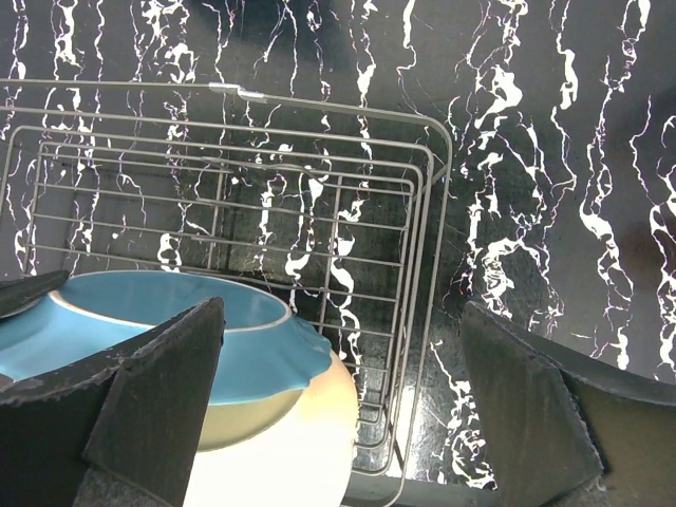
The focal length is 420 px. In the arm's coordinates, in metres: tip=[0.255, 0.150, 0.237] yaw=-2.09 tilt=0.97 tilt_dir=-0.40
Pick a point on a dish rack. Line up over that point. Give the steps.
Dish rack: pixel (180, 180)
Spot straight below the gripper: (383, 300)
Error right in the picture: about -0.196 m
Error up in the picture: about 0.119 m
Picture right, in the arm's axes = (cos(yaw), sin(yaw)) = (cos(-2.09), sin(-2.09)) = (-0.496, -0.868)
Picture up, in the arm's axes = (-sin(yaw), cos(yaw)) = (0.868, -0.496)
Move = error right * picture right + error up * picture up = -0.196 * (-0.496, -0.868) + 0.119 * (0.868, -0.496) = (0.201, 0.111) m
Target = tip + move = (0.255, 0.150) + (0.201, 0.111) = (0.456, 0.261) m
Length of the move = sqrt(0.201^2 + 0.111^2) = 0.230 m
Lined up already (within 0.02 m)? 0.230 >= 0.02, so no
